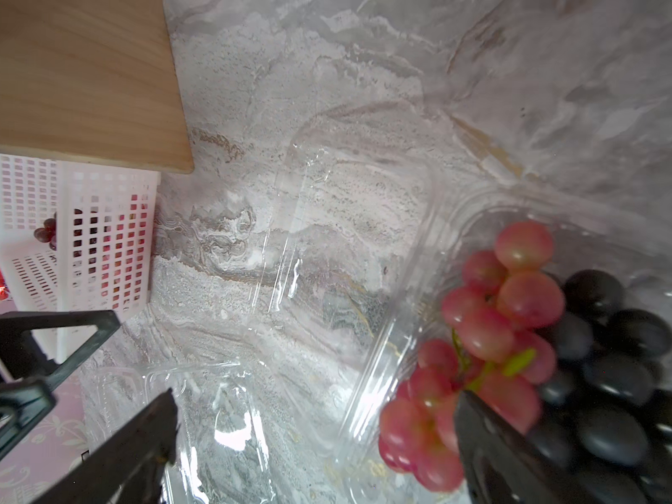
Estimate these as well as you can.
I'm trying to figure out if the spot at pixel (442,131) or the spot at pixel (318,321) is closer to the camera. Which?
spot at pixel (442,131)
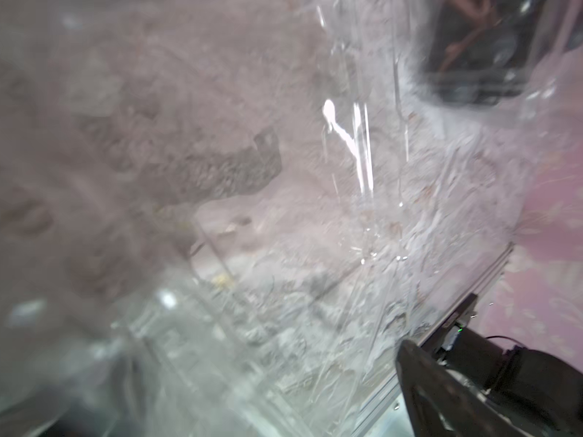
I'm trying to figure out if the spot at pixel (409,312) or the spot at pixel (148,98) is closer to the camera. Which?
spot at pixel (148,98)
